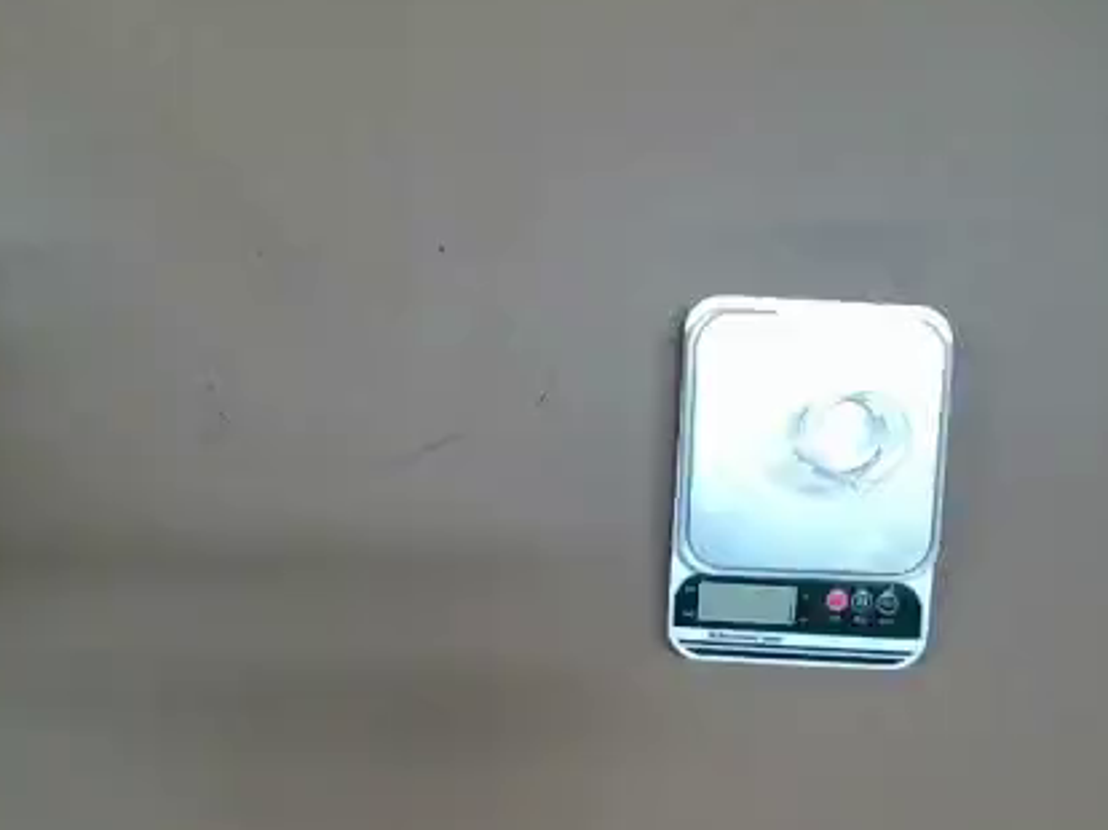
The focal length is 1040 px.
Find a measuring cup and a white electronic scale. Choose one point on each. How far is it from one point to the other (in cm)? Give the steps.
Measuring cup: at (852, 437), depth ≈ 56.4 cm
White electronic scale: at (756, 483), depth ≈ 56.9 cm
Offset across the image ≈ 5.7 cm
Depth offset = 56.9 − 56.4 = 0.5 cm
Straight-line distance = √(offset across the image² + depth offset²) = √(5.7² + 0.5²) = 5.7 cm
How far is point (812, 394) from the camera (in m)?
0.56
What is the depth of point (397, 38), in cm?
57.2
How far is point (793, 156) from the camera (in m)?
0.57
